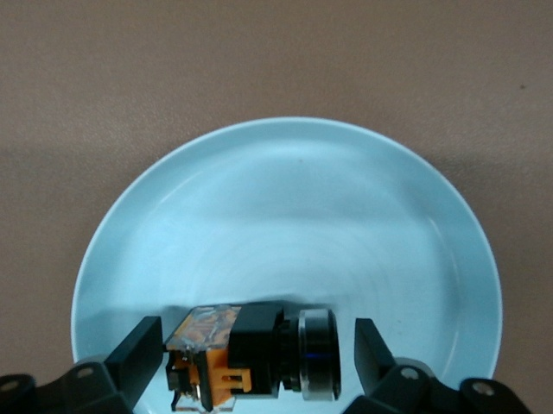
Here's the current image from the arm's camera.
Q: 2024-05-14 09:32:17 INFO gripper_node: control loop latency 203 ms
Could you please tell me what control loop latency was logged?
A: The logged control loop latency was 203 ms.
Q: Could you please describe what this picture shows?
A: A push-button-style electrical component with black, orange and clear parts sits on a light blue plate on a brown surface, between two black gripper fingers.
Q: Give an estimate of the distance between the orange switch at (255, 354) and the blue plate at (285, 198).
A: Approx. 6.4 centimeters
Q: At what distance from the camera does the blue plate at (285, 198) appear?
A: Approx. 14.8 centimeters
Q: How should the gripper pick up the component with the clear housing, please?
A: Gently, by its solid black middle section.
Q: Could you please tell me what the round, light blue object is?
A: It is a plate.
